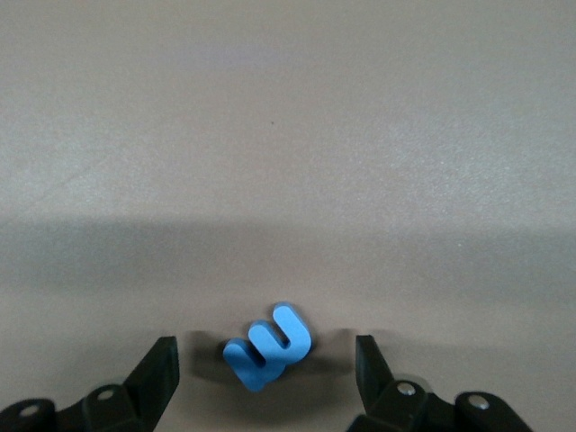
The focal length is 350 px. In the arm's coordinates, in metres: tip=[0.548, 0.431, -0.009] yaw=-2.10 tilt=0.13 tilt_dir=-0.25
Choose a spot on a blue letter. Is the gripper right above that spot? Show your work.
Blue letter: pixel (267, 347)
Going straight down, the gripper lands at: (267, 344)
Gap right in the picture ≈ 0.001 m
Gap up in the picture ≈ 0.002 m
Picture right, in the arm's axes = (cos(yaw), sin(yaw)) = (cos(-2.10), sin(-2.10)) = (-0.505, -0.863)
Picture up, in the arm's axes = (-sin(yaw), cos(yaw)) = (0.863, -0.505)
Move = gap right * picture right + gap up * picture up = 0.001 * (-0.505, -0.863) + 0.002 * (0.863, -0.505) = (0.001, -0.002) m
Target = tip + move = (0.548, 0.431) + (0.001, -0.002) = (0.549, 0.429) m
Distance to move = sqrt(0.001^2 + (-0.002)^2) = 0.002 m
Lined up (within 0.02 m)? 0.002 < 0.02, so yes
